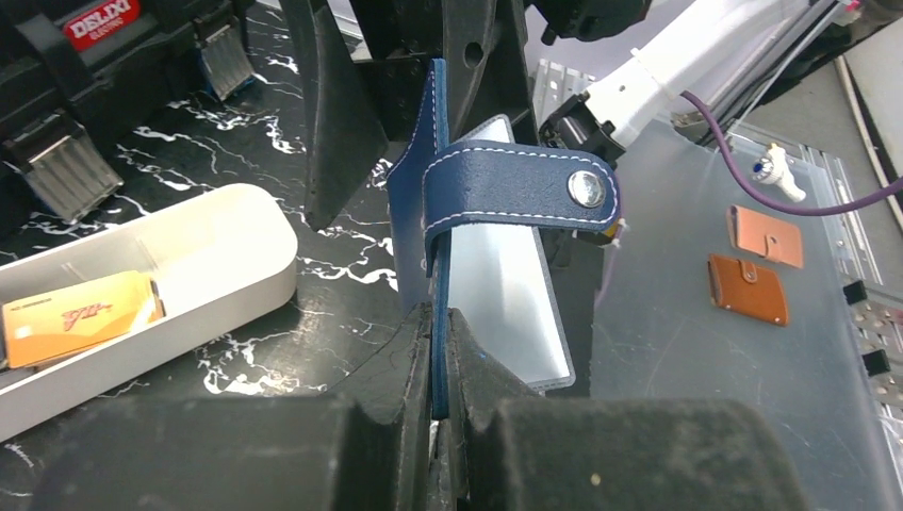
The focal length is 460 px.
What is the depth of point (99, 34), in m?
0.409
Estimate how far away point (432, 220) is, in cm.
11.3
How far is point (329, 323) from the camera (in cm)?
46.3
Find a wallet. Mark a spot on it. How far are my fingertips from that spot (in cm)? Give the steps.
Where the fingertips would meet: at (435, 315), depth ≈ 14.9 cm
Wallet: at (748, 290), depth ≈ 60.1 cm
Forward = object depth - fingertip depth = 60.1 - 14.9 = 45.2 cm
Right of the fingertips ≈ 40.4 cm
Down from the fingertips ≈ 2.2 cm
Straight-line distance = sqrt(forward^2 + right^2 + down^2) = sqrt(45.2^2 + 40.4^2 + 2.2^2) = 60.7 cm
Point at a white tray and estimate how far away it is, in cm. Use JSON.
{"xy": [214, 245], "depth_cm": 46.0}
